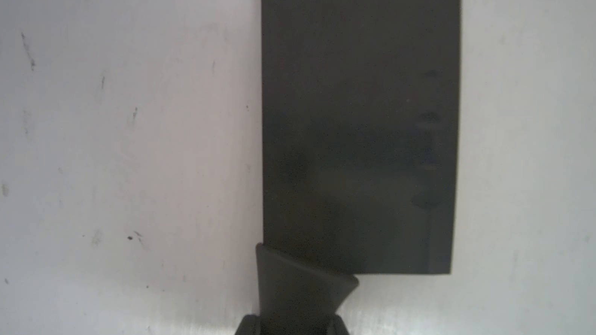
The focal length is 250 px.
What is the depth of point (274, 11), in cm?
9.3
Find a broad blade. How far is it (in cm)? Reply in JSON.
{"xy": [360, 112], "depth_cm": 9.2}
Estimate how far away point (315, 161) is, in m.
0.095
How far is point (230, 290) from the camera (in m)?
0.105
